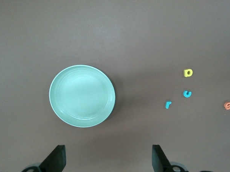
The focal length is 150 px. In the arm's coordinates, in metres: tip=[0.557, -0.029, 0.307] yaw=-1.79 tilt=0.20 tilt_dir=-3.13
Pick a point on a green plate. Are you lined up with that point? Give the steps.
Green plate: pixel (82, 95)
Spot straight below the gripper: (110, 86)
Error right in the picture ≈ -0.090 m
Error up in the picture ≈ -0.030 m
Picture right, in the arm's axes = (cos(yaw), sin(yaw)) = (cos(-1.79), sin(-1.79)) = (-0.217, -0.976)
Picture up, in the arm's axes = (-sin(yaw), cos(yaw)) = (0.976, -0.217)
Move = error right × picture right + error up × picture up = -0.090 × (-0.217, -0.976) + (-0.030) × (0.976, -0.217) = (-0.010, 0.094) m
Target = tip + move = (0.557, -0.029) + (-0.010, 0.094) = (0.547, 0.065) m
Length of the move = √((-0.010)² + 0.094²) = 0.095 m
Lined up (within 0.02 m)? 0.095 ≥ 0.02, so no
